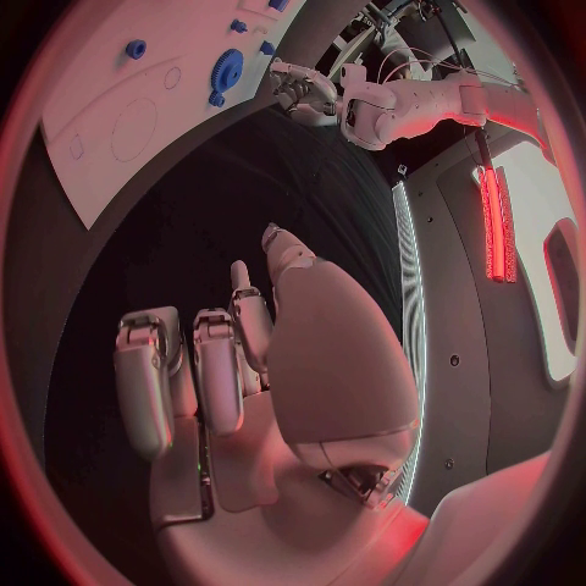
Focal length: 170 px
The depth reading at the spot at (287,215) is 80 centimeters.
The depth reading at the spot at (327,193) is 107 centimeters.
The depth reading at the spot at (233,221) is 63 centimeters.
